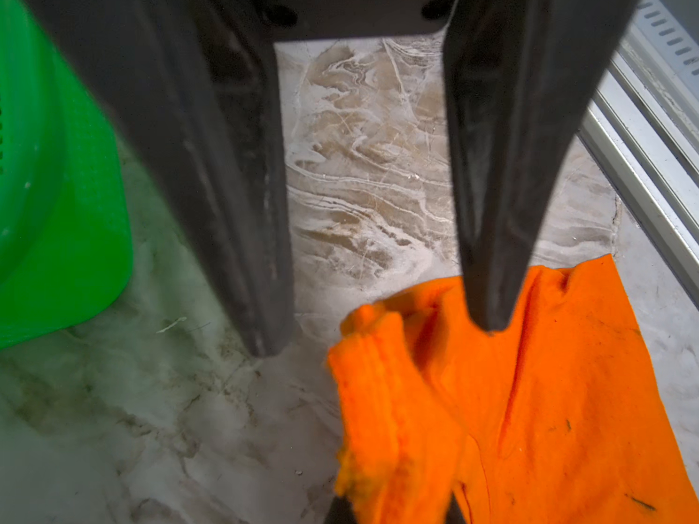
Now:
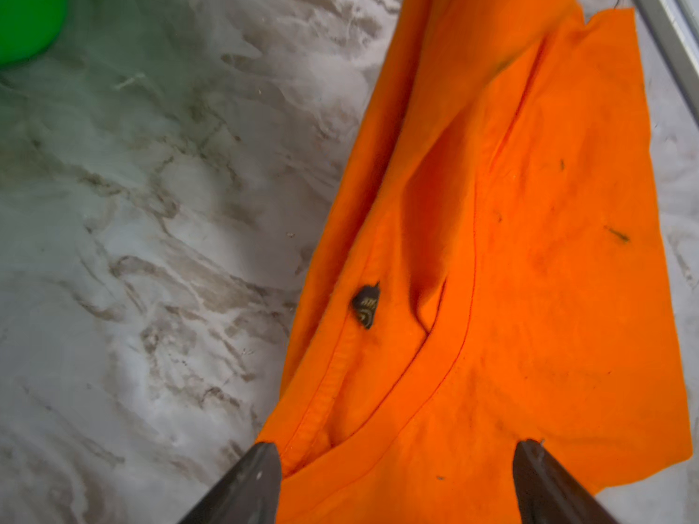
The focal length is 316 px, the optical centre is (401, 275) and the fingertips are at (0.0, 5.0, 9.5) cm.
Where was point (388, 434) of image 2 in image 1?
out of view
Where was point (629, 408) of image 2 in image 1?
out of view
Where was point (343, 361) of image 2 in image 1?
out of view
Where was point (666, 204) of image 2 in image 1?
[690, 427]
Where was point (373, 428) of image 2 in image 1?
out of view
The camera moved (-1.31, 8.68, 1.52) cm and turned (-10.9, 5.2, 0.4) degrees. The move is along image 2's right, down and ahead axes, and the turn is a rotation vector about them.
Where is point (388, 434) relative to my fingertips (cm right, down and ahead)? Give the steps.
Same point in image 1: out of view, so can't triangulate
Estimated depth: about 15.4 cm
Right of the camera: about -0.6 cm
Down from the camera: about 7.2 cm
From the fingertips = (right, down, depth) - fingertips = (-0.6, 7.2, 15.4) - (0.0, 5.0, 9.5) = (-0.6, 2.2, 5.9) cm
Between the fingers? no
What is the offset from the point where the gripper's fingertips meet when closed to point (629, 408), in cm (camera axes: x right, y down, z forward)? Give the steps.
Same point in image 1: out of view, so can't triangulate
Estimated depth: about 17.4 cm
Right of the camera: about 12.6 cm
Down from the camera: about 6.9 cm
From the fingertips = (right, down, depth) - fingertips = (12.6, 6.9, 17.4) - (0.0, 5.0, 9.5) = (12.6, 1.9, 7.9) cm
Between the fingers? no
